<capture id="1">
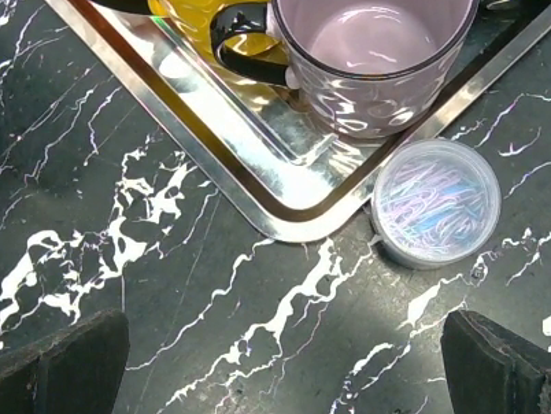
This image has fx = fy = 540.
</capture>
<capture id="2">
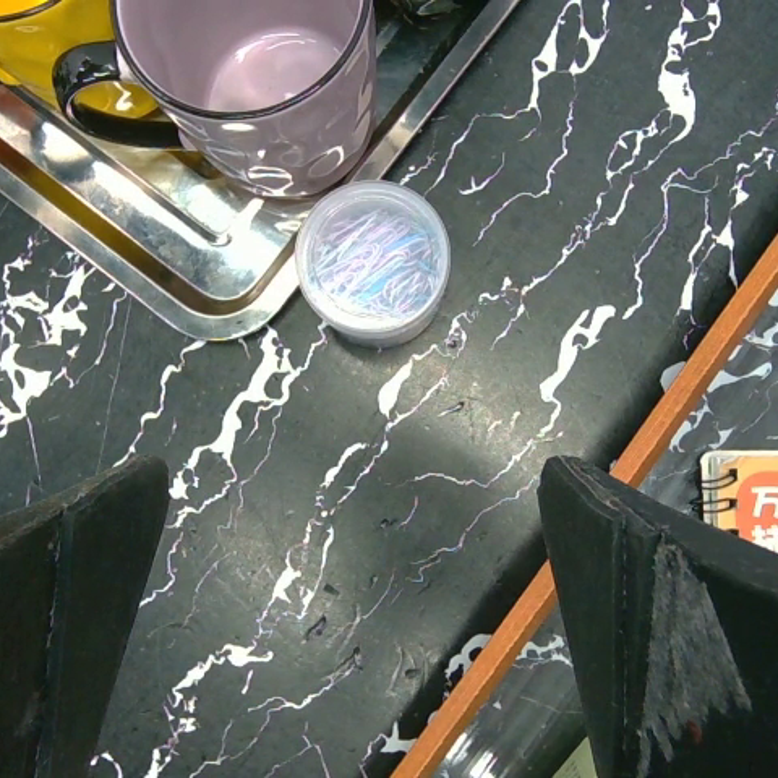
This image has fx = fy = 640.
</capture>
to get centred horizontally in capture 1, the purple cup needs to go left.
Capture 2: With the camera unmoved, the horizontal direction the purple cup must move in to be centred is right.
